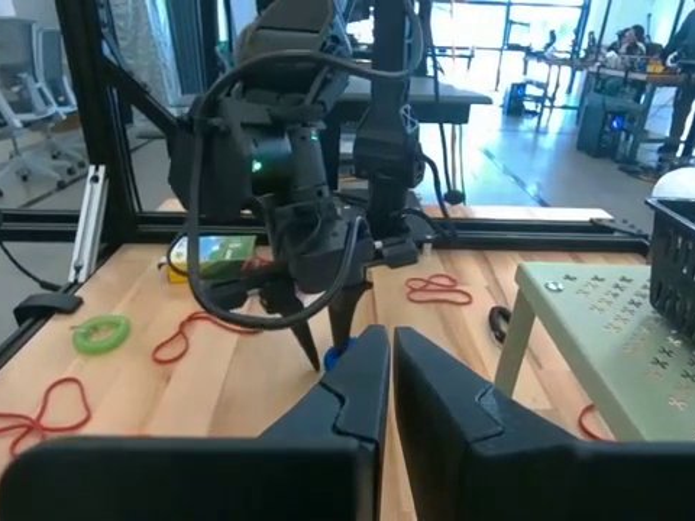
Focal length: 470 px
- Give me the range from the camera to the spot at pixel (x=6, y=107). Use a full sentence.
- The camera is separated from the spot at pixel (x=6, y=107) by 319.0 centimeters.
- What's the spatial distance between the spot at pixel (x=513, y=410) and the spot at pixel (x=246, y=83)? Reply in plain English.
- Straight-line distance, the spot at pixel (x=513, y=410) to the spot at pixel (x=246, y=83): 32.5 centimeters.
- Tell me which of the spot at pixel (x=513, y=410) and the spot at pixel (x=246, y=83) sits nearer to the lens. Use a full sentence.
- Of the spot at pixel (x=513, y=410) and the spot at pixel (x=246, y=83), the shallower in depth is the spot at pixel (x=513, y=410).
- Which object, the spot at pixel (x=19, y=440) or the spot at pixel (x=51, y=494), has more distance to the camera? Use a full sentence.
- Given the spot at pixel (x=19, y=440) and the spot at pixel (x=51, y=494), the farther one from the lens is the spot at pixel (x=19, y=440).
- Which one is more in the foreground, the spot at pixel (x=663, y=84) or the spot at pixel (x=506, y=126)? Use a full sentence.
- Of the spot at pixel (x=663, y=84) and the spot at pixel (x=506, y=126), the camera is closer to the spot at pixel (x=663, y=84).
